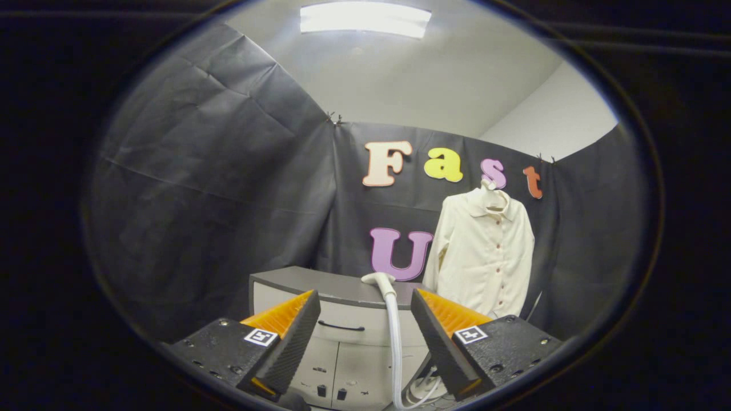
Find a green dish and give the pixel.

no green dish visible

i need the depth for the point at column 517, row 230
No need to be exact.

0.56 meters

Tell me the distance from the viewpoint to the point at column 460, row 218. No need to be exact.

0.59 meters

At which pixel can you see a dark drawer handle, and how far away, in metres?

column 341, row 327, 0.35 meters

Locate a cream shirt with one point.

column 482, row 254

